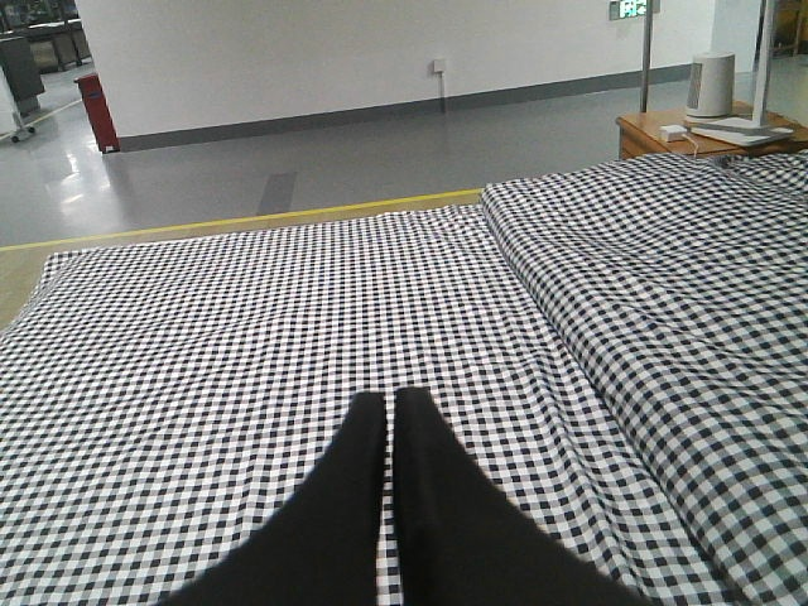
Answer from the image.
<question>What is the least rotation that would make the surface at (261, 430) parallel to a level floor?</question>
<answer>Roughly 0°.</answer>
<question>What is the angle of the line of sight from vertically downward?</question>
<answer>Roughly 61°.</answer>
